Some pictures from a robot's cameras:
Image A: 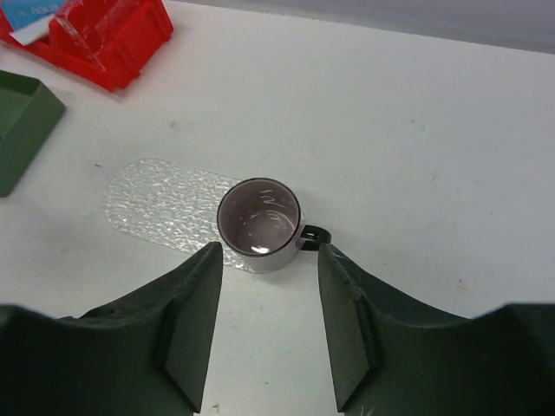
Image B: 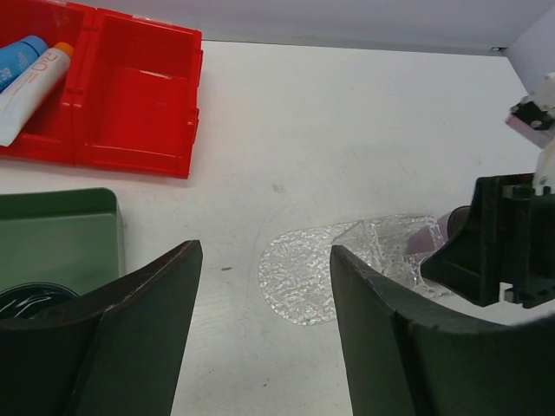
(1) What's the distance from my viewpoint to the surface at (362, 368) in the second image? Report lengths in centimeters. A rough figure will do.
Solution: 9 cm
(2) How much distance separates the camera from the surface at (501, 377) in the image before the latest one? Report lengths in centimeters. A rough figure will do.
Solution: 4 cm
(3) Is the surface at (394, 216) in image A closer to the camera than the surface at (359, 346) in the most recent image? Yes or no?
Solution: No
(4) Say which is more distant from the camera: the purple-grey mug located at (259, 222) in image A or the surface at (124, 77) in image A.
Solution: The surface at (124, 77) in image A
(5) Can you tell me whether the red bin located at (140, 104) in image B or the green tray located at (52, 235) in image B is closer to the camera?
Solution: The green tray
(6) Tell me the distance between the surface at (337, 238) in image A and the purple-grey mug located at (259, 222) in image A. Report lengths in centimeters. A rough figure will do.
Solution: 10 cm
